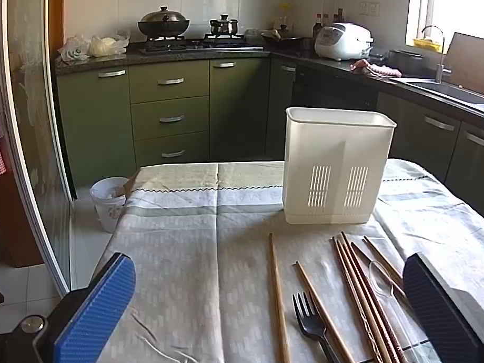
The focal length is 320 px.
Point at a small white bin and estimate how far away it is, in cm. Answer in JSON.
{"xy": [336, 151], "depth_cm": 41.1}
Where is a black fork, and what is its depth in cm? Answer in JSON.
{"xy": [310, 319], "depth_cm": 30.6}
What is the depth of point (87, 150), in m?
1.612
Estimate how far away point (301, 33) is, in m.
2.294
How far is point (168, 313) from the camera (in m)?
0.303
